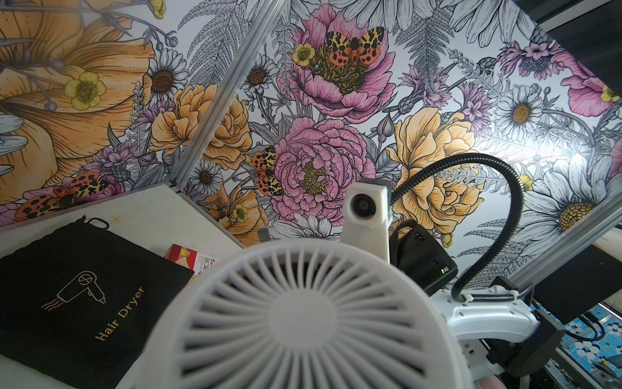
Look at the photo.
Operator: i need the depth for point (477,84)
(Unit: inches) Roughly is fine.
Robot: Approximately 23 inches.
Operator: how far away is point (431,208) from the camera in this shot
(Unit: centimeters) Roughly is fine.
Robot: Approximately 67 centimeters.
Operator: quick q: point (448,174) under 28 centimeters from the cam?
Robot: No.
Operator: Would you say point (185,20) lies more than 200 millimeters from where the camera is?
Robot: Yes.
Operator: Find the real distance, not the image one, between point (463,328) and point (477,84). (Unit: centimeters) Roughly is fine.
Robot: Approximately 57 centimeters.
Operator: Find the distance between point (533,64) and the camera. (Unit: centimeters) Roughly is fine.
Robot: Approximately 55 centimeters.
